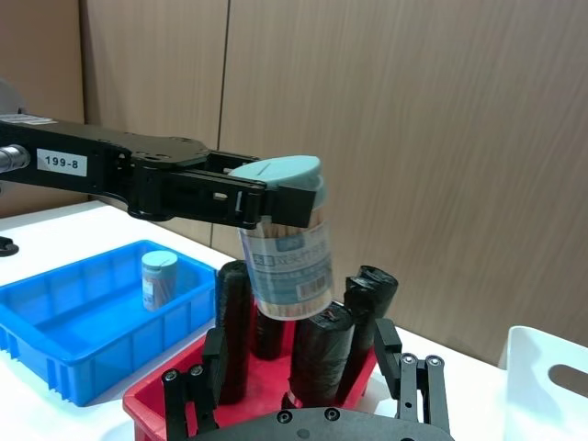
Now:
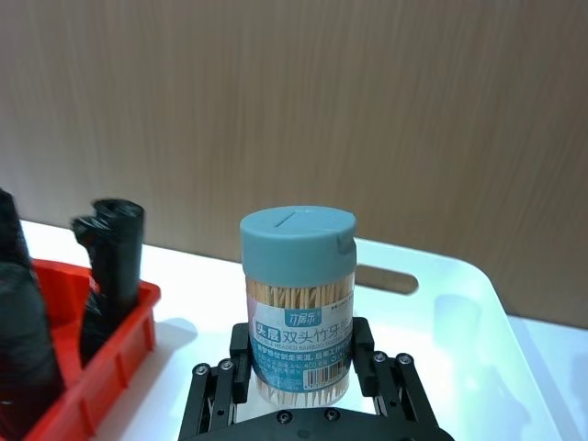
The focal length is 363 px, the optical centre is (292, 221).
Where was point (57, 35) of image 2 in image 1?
[317, 134]
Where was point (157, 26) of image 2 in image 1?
[400, 136]
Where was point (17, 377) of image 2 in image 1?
[324, 388]
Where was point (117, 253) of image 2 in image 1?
[373, 310]
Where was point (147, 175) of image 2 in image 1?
[355, 245]
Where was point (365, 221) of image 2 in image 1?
[561, 326]
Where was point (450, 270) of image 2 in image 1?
out of view
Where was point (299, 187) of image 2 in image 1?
[496, 281]
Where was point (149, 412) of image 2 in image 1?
out of view
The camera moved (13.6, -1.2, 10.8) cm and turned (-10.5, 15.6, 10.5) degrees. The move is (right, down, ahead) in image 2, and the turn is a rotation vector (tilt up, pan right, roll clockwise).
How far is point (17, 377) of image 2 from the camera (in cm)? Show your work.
Same point in image 1: (324, 388)
Lens distortion: small
Without the rotation = (324, 388) rotated by (10.5, -15.6, -10.5) degrees = (248, 314)
Parallax in x = 248 - 17 = 231 px
Pixels from centre = 248 - 292 = -44 px
Depth = (focal length * move right - pixels from centre * move ahead) / parallax = (363 * 13.6 - (-44) * 10.8) / 231 = (4936.8 - (-475.2)) / 231 = 5412 / 231 = 23.4 cm
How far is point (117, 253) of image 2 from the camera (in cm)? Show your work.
Same point in image 1: (373, 310)
Lens distortion: small
Without the rotation = (373, 310) rotated by (10.5, -15.6, -10.5) degrees = (280, 234)
Parallax in x = 280 - 117 = 163 px
Pixels from centre = 280 - 292 = -12 px
Depth = (focal length * move right - pixels from centre * move ahead) / parallax = (363 * 13.6 - (-12) * 10.8) / 163 = (4936.8 - (-129.6)) / 163 = 5066.4 / 163 = 31.1 cm
